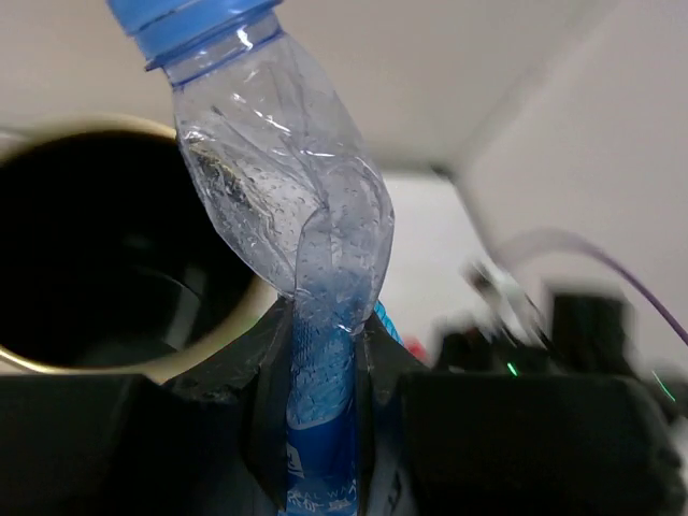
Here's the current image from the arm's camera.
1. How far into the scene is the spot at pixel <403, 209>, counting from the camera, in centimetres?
Roughly 85.9 centimetres
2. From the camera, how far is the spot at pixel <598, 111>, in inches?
Roughly 27.6 inches
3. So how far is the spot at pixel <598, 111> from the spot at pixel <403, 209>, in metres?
Roughly 0.373 metres
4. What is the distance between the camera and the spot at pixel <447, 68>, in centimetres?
Roughly 68.7 centimetres
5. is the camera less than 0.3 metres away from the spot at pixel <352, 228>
Yes
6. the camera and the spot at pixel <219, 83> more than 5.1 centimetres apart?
Yes
